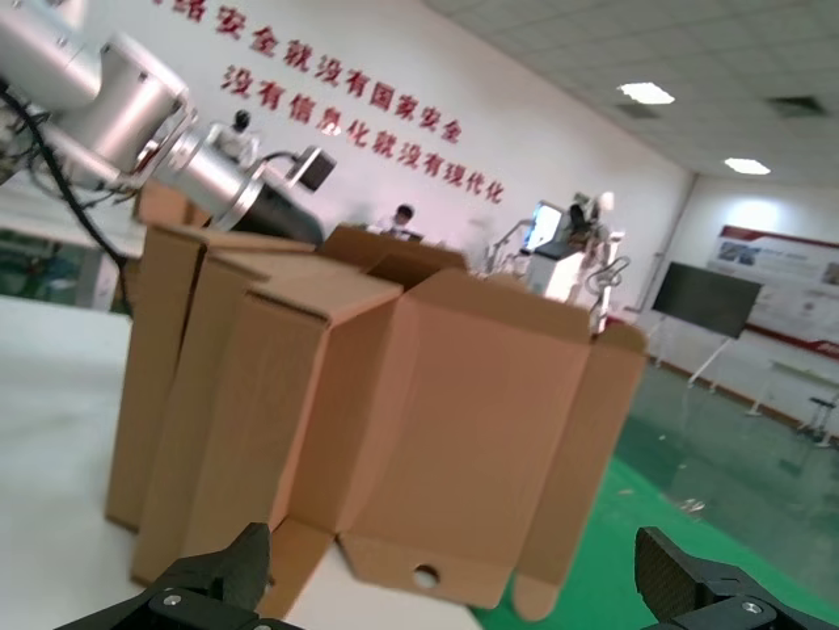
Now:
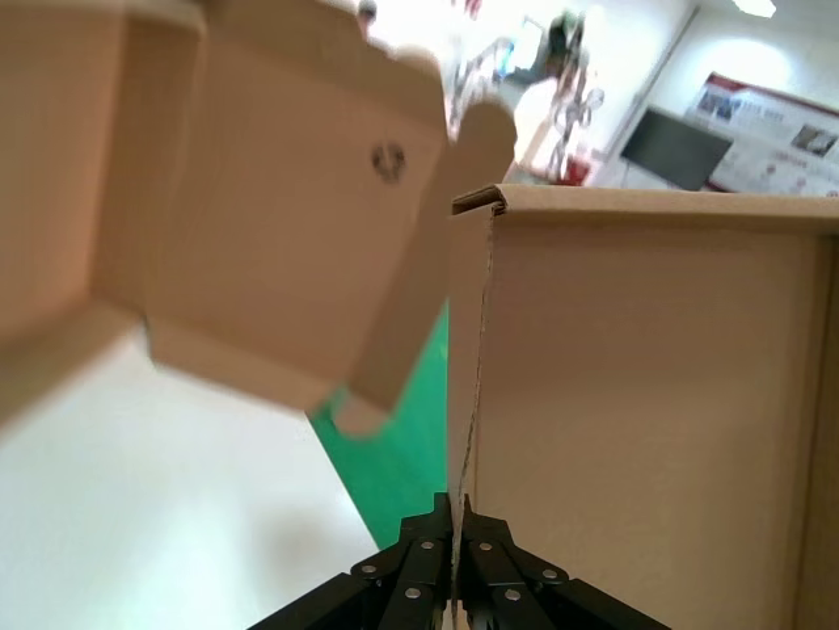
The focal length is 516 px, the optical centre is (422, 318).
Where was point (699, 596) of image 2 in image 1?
out of view
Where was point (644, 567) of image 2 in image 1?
out of view
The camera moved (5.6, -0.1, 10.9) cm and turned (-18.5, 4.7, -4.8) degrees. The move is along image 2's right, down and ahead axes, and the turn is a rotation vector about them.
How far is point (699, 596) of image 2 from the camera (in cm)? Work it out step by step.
Same point in image 1: out of view, so can't triangulate
Estimated depth ≈ 24.4 cm
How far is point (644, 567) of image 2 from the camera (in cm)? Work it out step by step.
Same point in image 1: out of view, so can't triangulate
Estimated depth ≈ 23.4 cm
